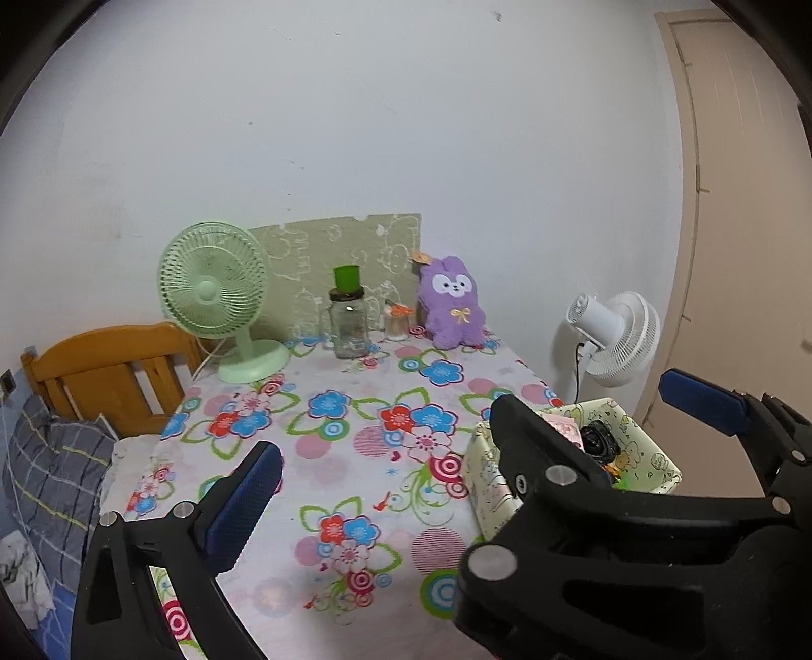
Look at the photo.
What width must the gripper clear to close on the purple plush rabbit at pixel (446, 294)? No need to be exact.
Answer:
0.12 m
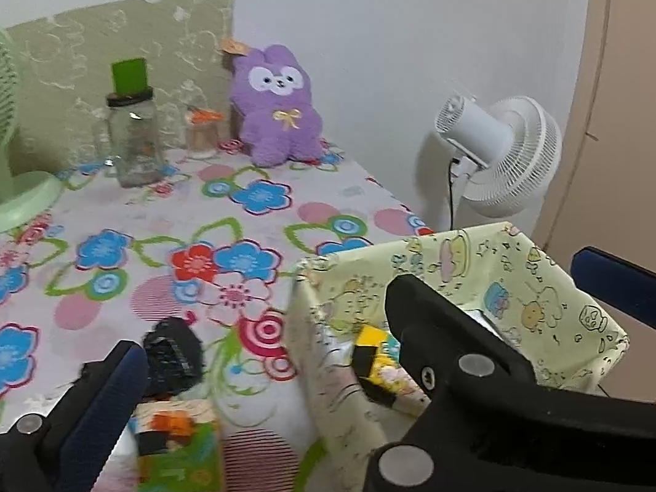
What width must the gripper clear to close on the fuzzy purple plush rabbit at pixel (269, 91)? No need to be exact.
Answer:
0.12 m
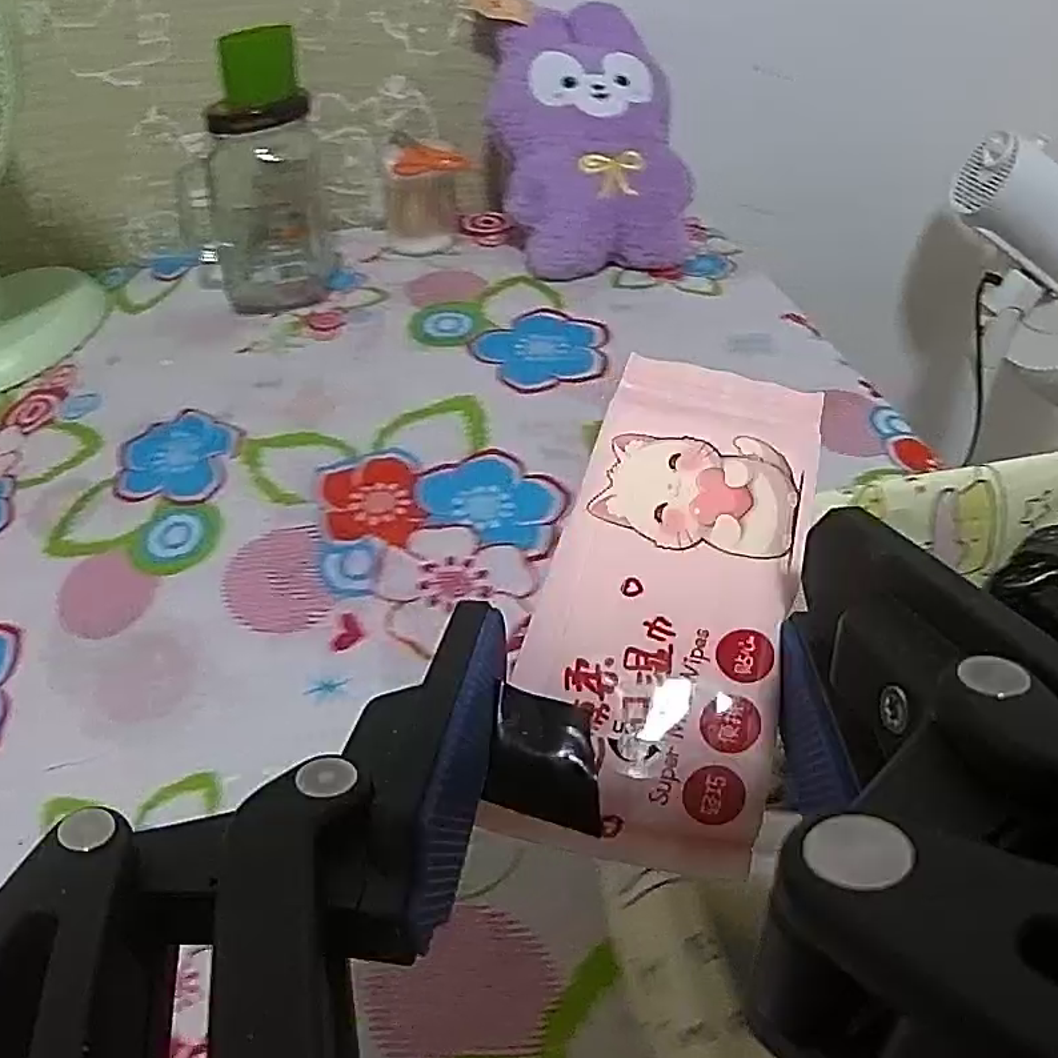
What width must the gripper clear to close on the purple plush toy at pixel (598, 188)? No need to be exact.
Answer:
0.11 m
